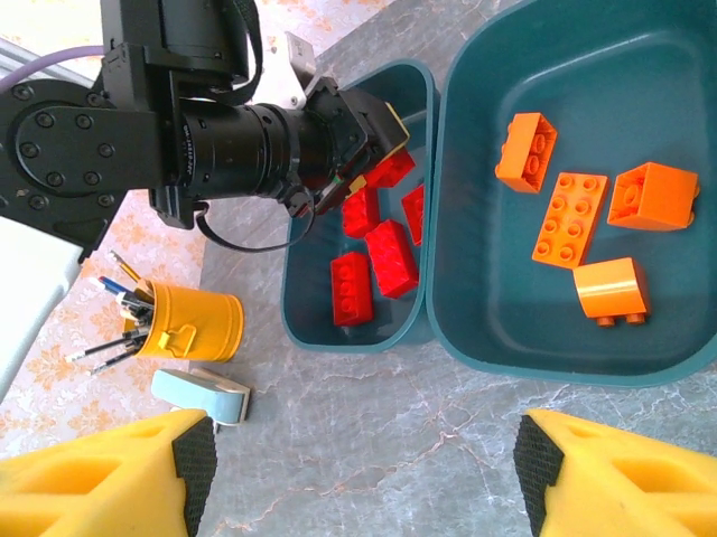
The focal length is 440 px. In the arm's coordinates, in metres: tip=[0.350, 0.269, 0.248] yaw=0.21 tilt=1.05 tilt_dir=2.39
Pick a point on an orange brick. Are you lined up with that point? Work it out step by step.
Orange brick: at (578, 196)
Going straight down, the gripper lands at: (650, 422)
Error right in the picture ~ -0.012 m
Error up in the picture ~ 0.143 m
Picture right, in the arm's axes = (cos(yaw), sin(yaw)) = (cos(0.21), sin(0.21)) = (0.978, 0.208)
Picture up, in the arm's axes = (-sin(yaw), cos(yaw)) = (-0.208, 0.978)
Move = error right * picture right + error up * picture up = -0.012 * (0.978, 0.208) + 0.143 * (-0.208, 0.978) = (-0.041, 0.137) m
Target = tip + move = (0.350, 0.269) + (-0.041, 0.137) = (0.309, 0.406) m
Distance to move = sqrt((-0.041)**2 + 0.137**2) = 0.143 m
Lined up (within 0.02 m)? 0.143 >= 0.02, so no
